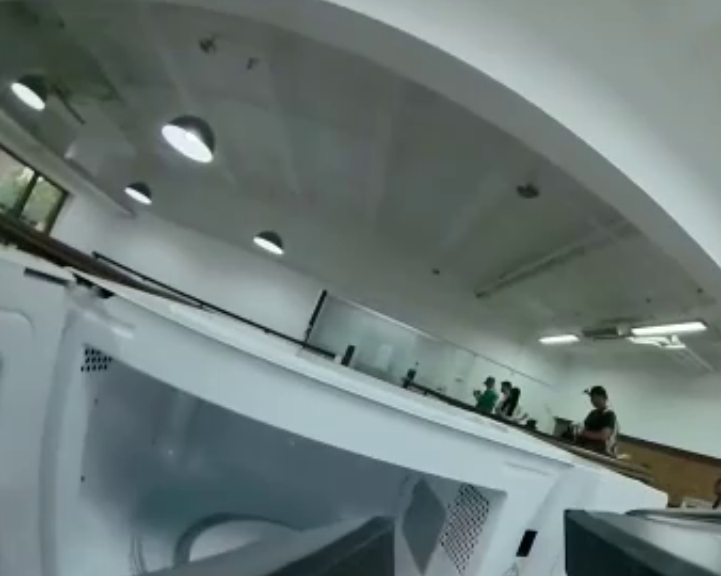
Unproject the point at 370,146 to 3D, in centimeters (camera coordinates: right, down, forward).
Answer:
(5.0, -167.9, 389.9)

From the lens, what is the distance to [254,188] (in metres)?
6.056

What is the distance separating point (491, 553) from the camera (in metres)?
0.158

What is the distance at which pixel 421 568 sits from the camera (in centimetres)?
23.0

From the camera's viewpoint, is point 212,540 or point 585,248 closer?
point 212,540

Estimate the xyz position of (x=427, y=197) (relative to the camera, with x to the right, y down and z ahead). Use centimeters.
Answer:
(82.8, -121.1, 424.6)

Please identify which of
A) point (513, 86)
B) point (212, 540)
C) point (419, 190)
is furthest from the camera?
point (419, 190)

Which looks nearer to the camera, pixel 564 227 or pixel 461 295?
pixel 564 227

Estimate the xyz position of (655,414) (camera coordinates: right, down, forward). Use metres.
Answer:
(4.482, 1.862, 3.323)

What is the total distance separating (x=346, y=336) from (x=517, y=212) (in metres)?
3.651

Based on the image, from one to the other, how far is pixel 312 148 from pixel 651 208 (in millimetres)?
4116

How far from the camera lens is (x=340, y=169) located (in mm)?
4636

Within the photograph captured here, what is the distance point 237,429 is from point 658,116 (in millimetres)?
2163

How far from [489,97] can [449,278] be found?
5063 millimetres

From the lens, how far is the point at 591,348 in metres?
5.120

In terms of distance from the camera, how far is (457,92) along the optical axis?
1248 mm

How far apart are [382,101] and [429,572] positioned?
3.625 meters

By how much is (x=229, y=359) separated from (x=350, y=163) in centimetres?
451.7

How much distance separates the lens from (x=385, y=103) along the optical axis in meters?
3.178

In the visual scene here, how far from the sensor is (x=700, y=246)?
1038mm

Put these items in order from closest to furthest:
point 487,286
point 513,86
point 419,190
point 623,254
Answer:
point 513,86 → point 623,254 → point 419,190 → point 487,286

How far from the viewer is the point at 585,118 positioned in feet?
3.677

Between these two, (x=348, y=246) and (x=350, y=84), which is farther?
(x=348, y=246)
